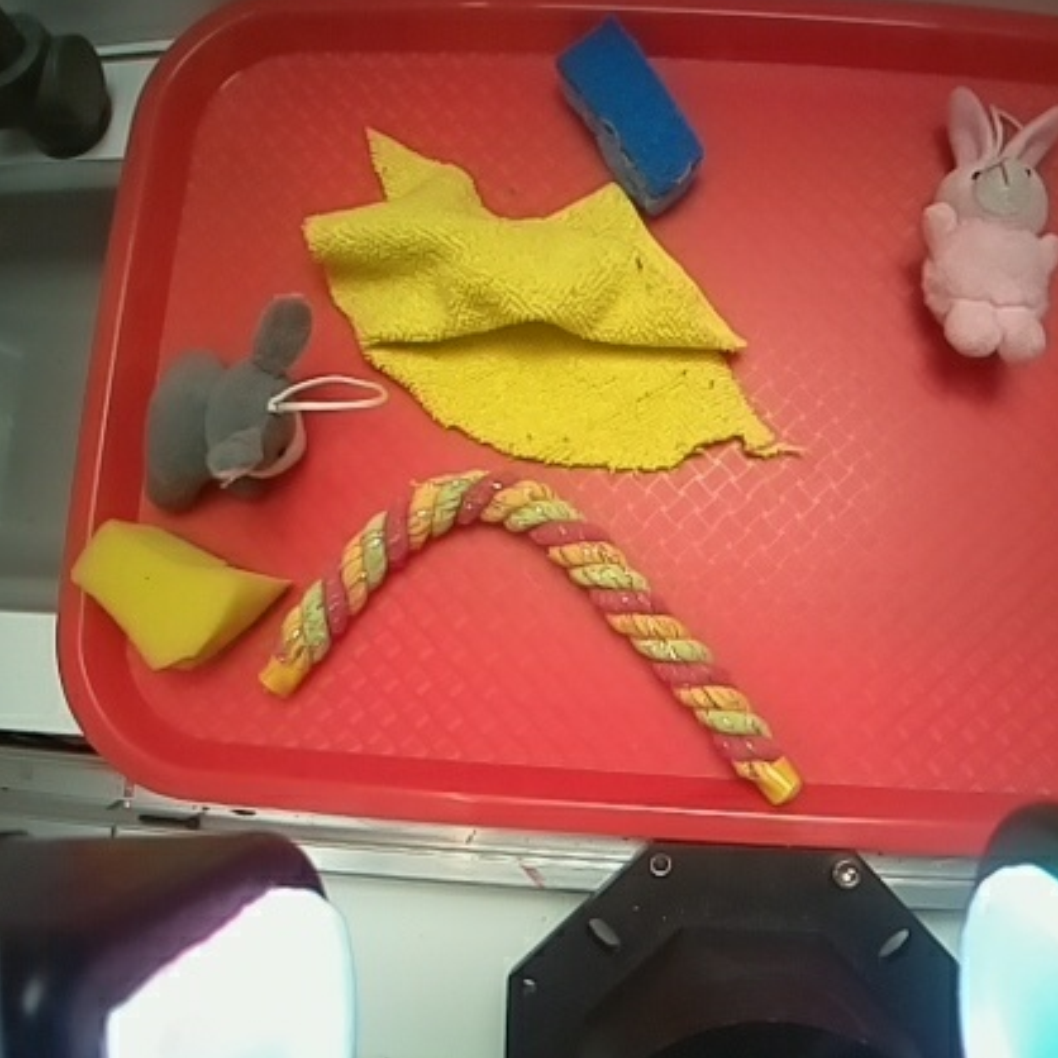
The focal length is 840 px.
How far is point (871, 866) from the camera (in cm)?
28.2
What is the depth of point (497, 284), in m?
0.286
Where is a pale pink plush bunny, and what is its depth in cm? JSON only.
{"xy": [993, 231], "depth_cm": 28.7}
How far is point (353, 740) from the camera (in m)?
0.296
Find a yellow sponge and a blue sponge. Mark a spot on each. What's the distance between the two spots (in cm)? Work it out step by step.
Yellow sponge: at (173, 598), depth ≈ 27.7 cm
Blue sponge: at (626, 112), depth ≈ 30.1 cm
Gap in the image plane ≈ 23.5 cm
Depth gap = 30.1 − 27.7 = 2.4 cm
Distance = √(gap in the image plane² + depth gap²) = √(23.5² + 2.4²) = 23.6 cm
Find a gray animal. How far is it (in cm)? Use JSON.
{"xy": [224, 416], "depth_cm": 27.3}
